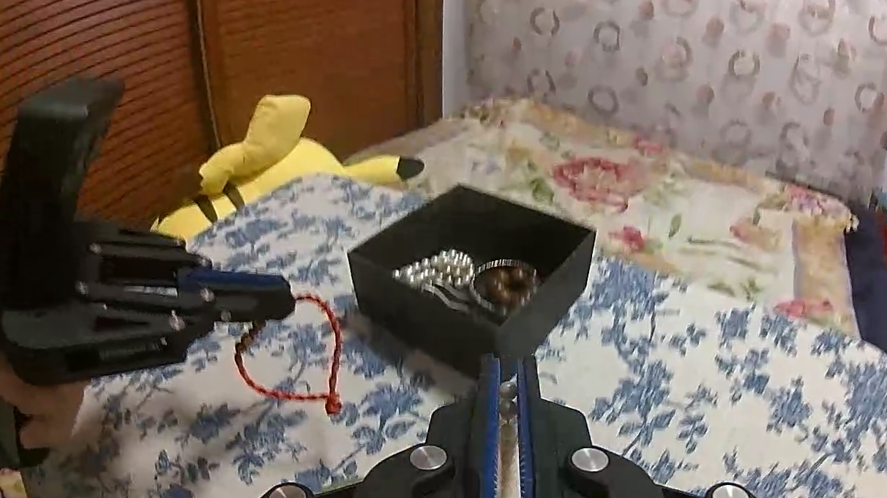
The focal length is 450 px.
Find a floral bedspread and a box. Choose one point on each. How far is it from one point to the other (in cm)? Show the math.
Floral bedspread: at (756, 238), depth ≈ 97.5 cm
Box: at (483, 225), depth ≈ 37.8 cm
Difference in the image plane ≈ 62.2 cm
Depth difference = 97.5 − 37.8 = 59.7 cm
Total distance = √(difference in the image plane² + depth difference²) = √(62.2² + 59.7²) = 86.2 cm
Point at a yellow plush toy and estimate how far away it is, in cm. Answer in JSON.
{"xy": [276, 153], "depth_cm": 69.6}
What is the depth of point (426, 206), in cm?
35.1
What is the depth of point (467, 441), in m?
0.09
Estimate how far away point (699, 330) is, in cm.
32.2
